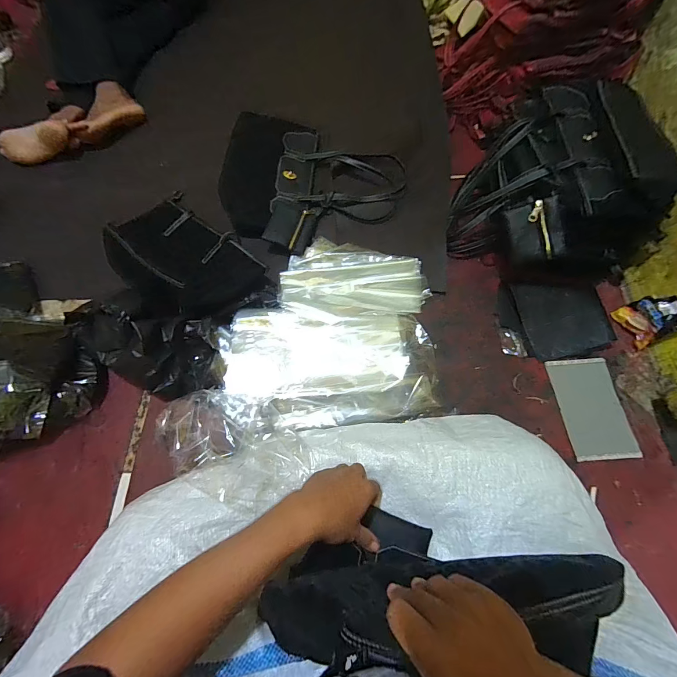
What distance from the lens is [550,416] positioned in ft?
2.271

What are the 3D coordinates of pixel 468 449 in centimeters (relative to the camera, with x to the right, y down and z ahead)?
(18.8, 16.0, 48.2)

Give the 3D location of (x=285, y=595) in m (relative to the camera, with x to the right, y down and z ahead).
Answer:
(-0.047, 0.227, 0.296)

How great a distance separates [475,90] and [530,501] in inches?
45.15

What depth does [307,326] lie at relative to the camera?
2.342 ft

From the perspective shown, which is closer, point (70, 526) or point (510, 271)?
point (70, 526)

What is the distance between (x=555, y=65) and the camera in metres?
0.823

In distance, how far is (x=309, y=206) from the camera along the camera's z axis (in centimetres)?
86.2

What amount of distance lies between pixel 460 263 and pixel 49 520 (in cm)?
97.2

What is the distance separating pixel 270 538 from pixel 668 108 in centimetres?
114.0

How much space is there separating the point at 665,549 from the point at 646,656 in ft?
0.990

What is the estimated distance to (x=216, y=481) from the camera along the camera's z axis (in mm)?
440

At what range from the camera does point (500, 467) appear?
0.463 metres

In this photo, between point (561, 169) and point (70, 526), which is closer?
point (70, 526)

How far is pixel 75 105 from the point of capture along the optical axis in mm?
989

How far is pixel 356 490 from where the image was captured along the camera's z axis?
38.8 centimetres

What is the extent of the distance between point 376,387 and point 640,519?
0.542 meters

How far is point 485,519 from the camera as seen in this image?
43.8cm

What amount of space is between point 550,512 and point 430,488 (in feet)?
0.502

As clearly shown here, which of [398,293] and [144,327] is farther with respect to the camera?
[398,293]

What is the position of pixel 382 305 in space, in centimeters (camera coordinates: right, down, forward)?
(10.4, -7.7, 78.2)
